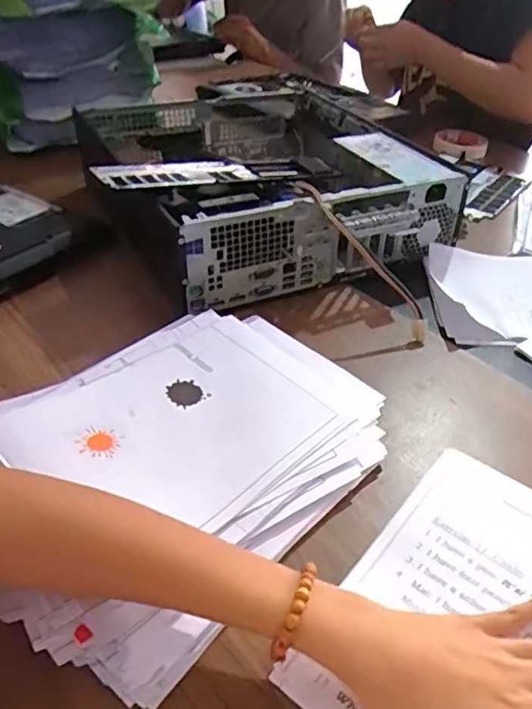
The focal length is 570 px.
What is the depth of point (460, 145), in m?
0.974
